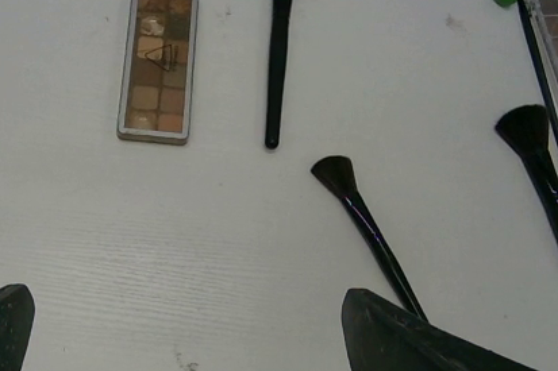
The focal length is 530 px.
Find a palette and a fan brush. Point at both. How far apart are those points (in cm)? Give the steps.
Palette: at (157, 80), depth ≈ 38.9 cm
Fan brush: at (280, 26), depth ≈ 40.7 cm
Offset across the image ≈ 10.5 cm
Depth offset = 40.7 - 38.9 = 1.8 cm
Total distance = sqrt(offset across the image^2 + depth offset^2) = sqrt(10.5^2 + 1.8^2) = 10.7 cm
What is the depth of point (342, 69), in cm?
41.1
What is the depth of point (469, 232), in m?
0.390
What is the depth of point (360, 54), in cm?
41.6
